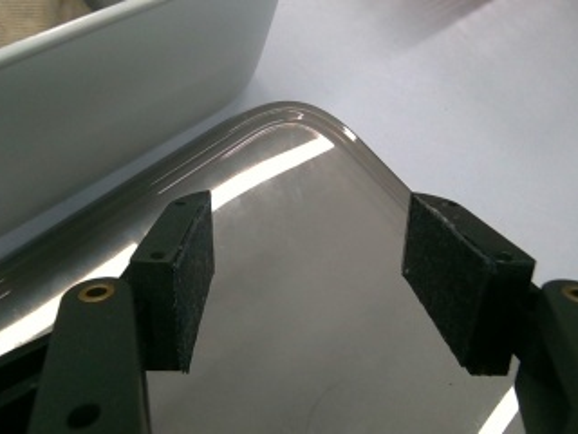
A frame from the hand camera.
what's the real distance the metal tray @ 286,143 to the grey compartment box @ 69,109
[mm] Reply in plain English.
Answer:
About 93 mm apart.
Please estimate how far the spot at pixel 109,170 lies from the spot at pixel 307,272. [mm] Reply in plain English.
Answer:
That's roughly 85 mm.
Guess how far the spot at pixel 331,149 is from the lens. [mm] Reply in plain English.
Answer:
The depth is 179 mm.
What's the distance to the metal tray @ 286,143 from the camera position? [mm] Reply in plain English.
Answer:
Approximately 174 mm.
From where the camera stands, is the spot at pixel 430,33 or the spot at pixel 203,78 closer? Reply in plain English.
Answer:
Should be the spot at pixel 203,78.
